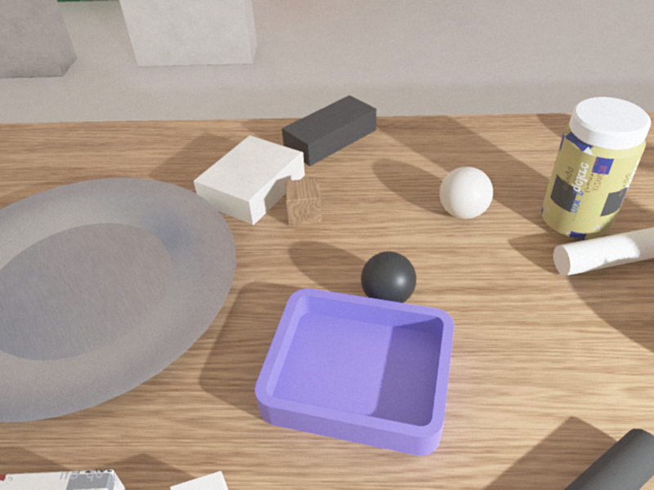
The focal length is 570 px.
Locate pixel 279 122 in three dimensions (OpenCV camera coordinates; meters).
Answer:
(-0.055, -0.139, 0.651)

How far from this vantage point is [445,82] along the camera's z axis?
2.04 m

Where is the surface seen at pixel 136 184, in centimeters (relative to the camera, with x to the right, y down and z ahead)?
(-18.5, -5.9, 55.4)

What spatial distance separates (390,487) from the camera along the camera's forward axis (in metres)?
0.34

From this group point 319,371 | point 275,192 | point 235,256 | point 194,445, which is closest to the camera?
point 194,445

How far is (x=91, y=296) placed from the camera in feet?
1.52

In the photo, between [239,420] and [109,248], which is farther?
[109,248]

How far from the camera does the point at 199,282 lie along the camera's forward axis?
0.46 m

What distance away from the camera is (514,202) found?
53.4 cm

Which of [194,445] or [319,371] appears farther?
[319,371]

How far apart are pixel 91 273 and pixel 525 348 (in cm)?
35.3

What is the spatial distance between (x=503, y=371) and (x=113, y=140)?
1.570 feet

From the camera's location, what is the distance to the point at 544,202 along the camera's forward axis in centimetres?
50.2

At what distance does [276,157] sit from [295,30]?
203.6cm

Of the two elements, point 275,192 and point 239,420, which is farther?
point 275,192

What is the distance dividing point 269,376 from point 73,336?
0.538 feet

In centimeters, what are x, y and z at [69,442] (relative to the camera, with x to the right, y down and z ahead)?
(-16.9, 13.0, 37.5)

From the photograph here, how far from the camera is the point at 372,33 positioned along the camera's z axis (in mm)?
2365

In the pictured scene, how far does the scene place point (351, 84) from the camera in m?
2.05

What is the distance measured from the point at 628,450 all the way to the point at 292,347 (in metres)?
0.22

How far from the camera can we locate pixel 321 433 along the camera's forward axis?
369mm

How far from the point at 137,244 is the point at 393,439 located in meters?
0.28

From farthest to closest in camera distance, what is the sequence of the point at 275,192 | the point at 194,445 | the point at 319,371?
the point at 275,192 → the point at 319,371 → the point at 194,445
